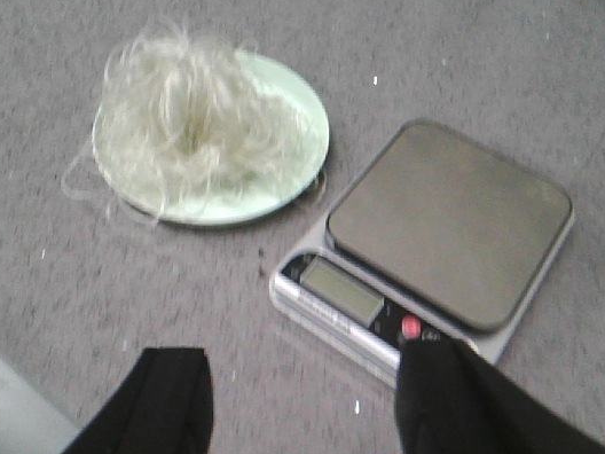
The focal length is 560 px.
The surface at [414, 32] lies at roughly 55.0 cm from the camera.
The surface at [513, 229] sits 38.8 cm from the camera.
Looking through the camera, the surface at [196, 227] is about 41.5 cm away.
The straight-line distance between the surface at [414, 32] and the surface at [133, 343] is 38.8 cm.
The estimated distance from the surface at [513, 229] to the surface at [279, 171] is 16.9 cm.
